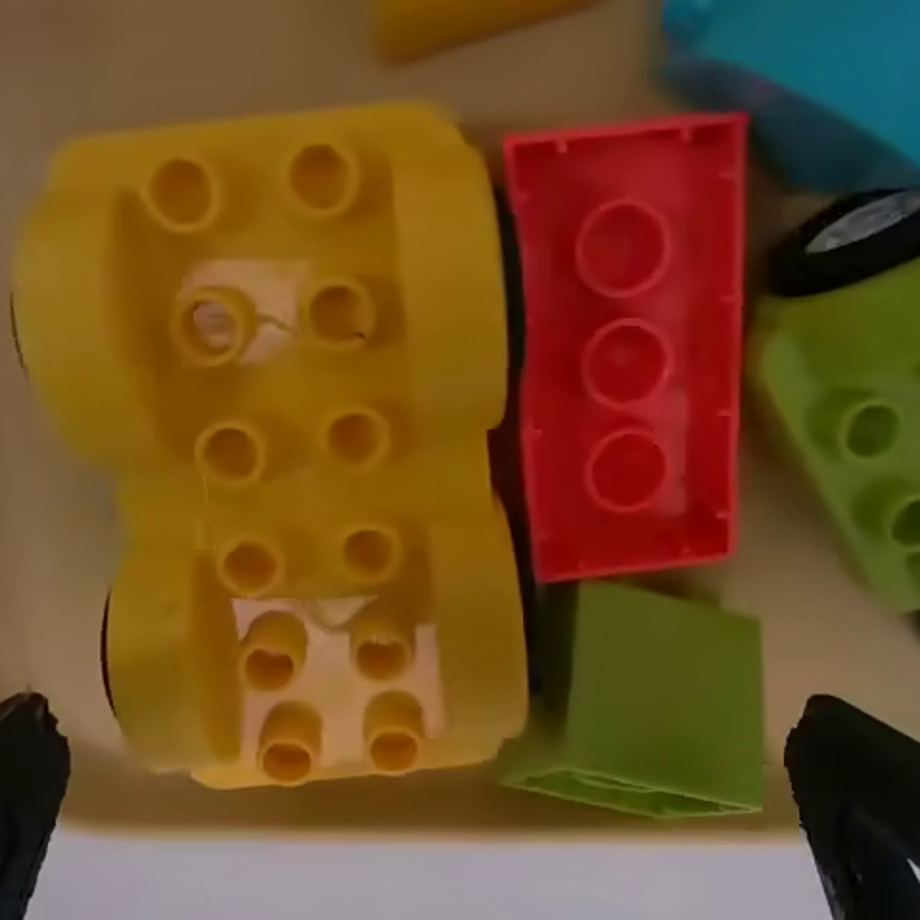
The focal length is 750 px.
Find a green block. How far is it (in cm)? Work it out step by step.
Pixel: (666, 692)
Edges: (544, 680), (761, 727)
Apparent size = sqrt((761 - 544)**2 + (727 - 680)**2) = 222 px
Actual size ~ 3.3 cm
Distance = focal length * actual size / apparent size = 750 * 3.3 / 222 = 11.1 cm
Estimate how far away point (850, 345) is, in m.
0.100
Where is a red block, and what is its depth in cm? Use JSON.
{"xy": [572, 411], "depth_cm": 11.0}
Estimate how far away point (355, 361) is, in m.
0.098
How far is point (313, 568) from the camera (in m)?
0.108
